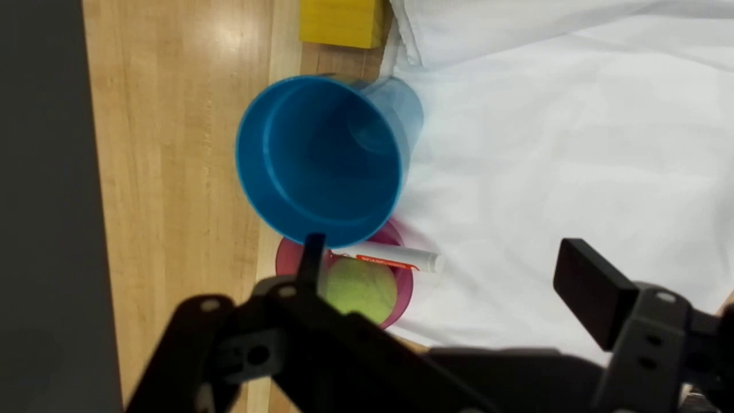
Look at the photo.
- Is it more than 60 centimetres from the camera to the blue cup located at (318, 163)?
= no
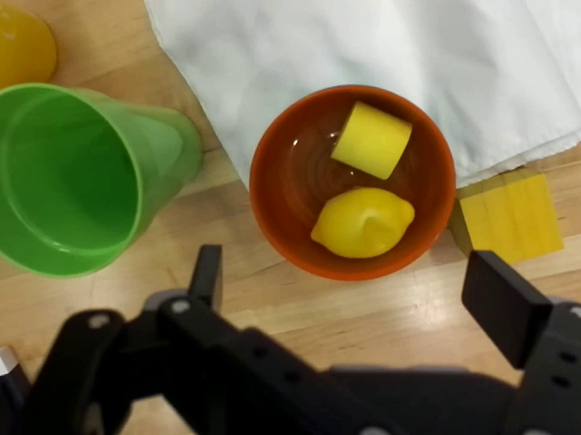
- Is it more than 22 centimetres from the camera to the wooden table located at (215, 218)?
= yes
